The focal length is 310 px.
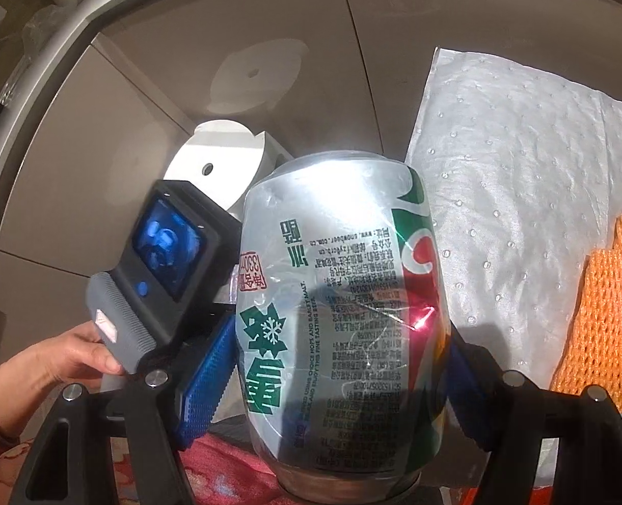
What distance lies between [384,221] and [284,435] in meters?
0.067

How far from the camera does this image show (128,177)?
25.54 inches

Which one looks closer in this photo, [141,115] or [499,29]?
[499,29]

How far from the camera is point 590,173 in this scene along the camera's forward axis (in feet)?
0.642

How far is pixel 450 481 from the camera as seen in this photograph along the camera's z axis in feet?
0.610

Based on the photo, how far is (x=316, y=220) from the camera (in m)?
0.086

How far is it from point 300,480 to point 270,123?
0.738 metres

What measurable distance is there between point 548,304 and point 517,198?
3.61 inches

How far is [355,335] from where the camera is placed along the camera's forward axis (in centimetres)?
8.0

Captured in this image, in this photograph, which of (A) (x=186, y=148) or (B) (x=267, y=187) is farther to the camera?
(A) (x=186, y=148)

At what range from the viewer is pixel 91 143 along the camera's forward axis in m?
0.523

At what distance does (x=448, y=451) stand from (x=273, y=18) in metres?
0.557

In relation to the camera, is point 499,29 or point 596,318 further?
point 499,29

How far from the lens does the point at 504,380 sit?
6.8cm

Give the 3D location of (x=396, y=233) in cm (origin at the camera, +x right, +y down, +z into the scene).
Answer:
(2.3, -0.5, 8.1)

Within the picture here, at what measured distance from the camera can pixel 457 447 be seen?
0.621 ft

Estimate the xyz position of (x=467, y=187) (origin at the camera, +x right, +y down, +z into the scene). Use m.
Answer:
(0.130, -0.054, 0.235)

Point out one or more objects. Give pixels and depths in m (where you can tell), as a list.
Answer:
- orange foam net (604, 323)
- table (512, 166): 0.224 m
